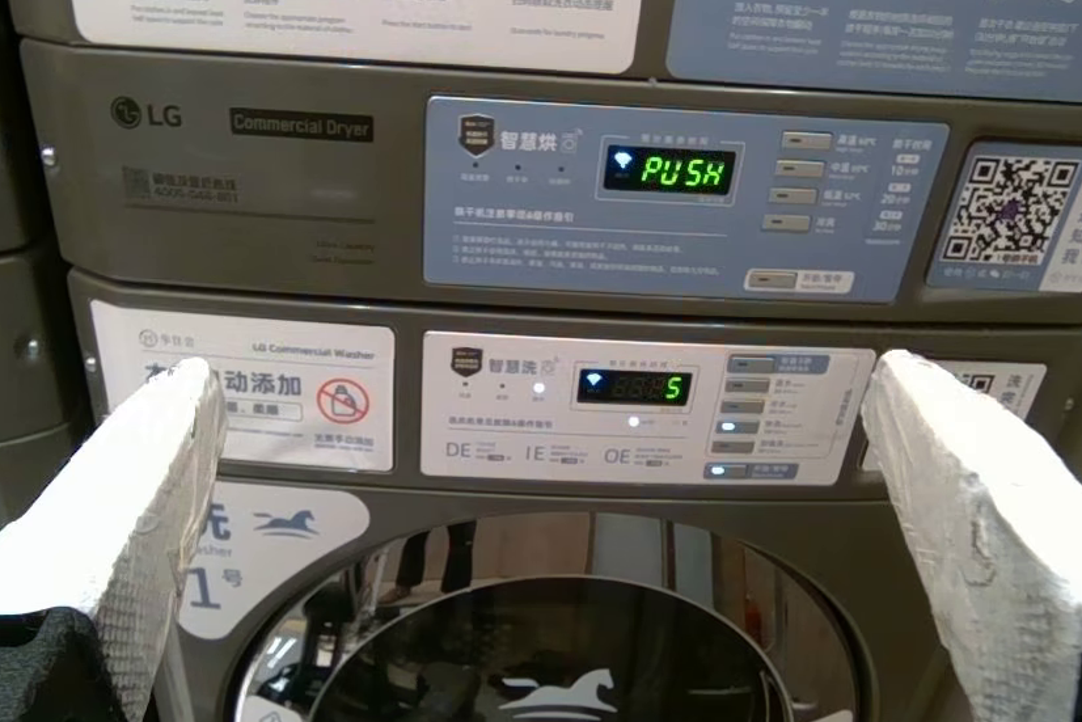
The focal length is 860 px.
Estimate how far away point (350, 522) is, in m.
0.585
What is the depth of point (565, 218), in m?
0.469
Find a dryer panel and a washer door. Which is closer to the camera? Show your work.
Dryer panel: pixel (684, 194), depth ≈ 46.2 cm
Washer door: pixel (553, 714), depth ≈ 70.4 cm
Compare the depths: 46.2 < 70.4
Answer: dryer panel
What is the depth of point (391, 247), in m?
0.481
